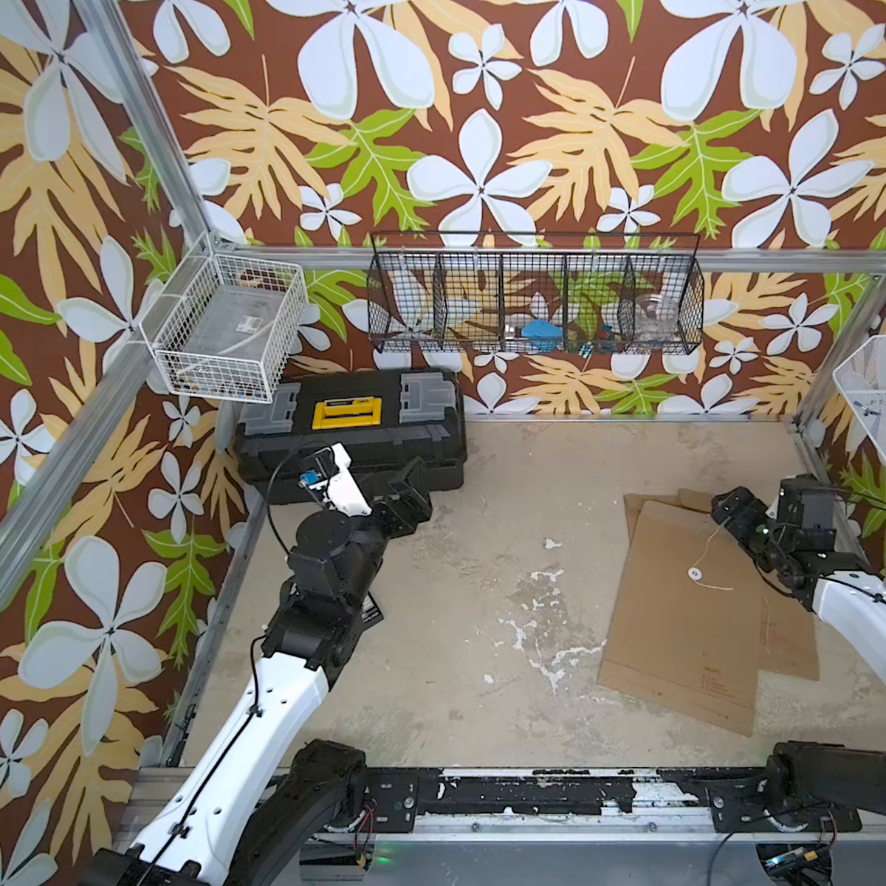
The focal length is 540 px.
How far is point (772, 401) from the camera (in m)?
1.25
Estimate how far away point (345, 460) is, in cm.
64.5
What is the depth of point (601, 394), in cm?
122.2
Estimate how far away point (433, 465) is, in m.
1.00
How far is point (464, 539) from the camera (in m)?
1.03
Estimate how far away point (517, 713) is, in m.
0.84
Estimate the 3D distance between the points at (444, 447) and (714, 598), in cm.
55.0
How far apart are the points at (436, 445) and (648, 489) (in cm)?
44.1
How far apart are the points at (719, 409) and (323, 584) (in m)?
1.00
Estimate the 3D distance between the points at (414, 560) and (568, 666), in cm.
33.9
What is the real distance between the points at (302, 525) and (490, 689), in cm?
45.9
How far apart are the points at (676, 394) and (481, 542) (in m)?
0.56
